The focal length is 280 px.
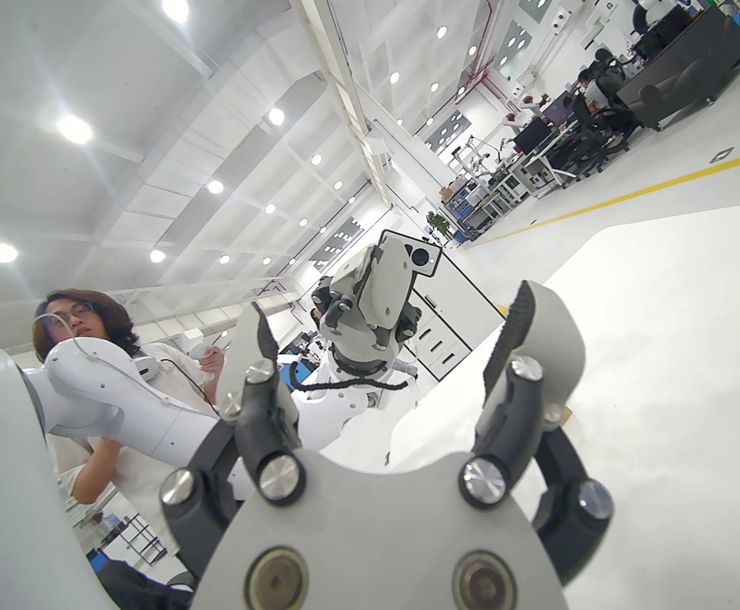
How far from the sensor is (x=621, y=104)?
3392mm

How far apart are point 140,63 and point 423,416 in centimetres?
335.8

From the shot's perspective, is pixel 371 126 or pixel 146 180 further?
pixel 371 126

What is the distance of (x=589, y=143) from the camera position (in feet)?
12.08

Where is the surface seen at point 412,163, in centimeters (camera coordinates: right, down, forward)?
(70.6, -245.7, 522.4)

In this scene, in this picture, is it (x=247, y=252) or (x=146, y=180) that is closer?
(x=146, y=180)

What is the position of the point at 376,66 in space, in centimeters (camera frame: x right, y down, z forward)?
(0.6, -337.8, 396.3)

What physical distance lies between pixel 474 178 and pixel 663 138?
3456 millimetres

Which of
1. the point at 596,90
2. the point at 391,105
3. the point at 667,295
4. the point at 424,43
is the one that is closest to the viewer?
the point at 667,295

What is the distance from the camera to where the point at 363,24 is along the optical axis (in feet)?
10.55

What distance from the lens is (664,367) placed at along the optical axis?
23.0 cm

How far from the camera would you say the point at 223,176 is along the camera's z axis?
367.4 centimetres

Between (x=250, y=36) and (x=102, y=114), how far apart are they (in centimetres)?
158.6

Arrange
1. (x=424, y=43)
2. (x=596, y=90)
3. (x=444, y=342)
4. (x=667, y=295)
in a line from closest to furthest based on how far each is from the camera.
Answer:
(x=667, y=295) → (x=444, y=342) → (x=596, y=90) → (x=424, y=43)

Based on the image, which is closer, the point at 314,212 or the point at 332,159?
the point at 332,159

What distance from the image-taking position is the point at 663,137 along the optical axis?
8.750ft

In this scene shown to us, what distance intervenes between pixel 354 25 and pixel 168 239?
374.9 cm

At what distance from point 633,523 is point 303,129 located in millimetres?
4892

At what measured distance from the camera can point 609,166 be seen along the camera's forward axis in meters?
3.45

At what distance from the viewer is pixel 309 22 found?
2.57 meters

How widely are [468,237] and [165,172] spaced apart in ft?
17.85

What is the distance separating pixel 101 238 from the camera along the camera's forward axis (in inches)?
117.37

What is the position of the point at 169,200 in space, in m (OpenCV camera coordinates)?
(-2.579, -1.143, 3.265)
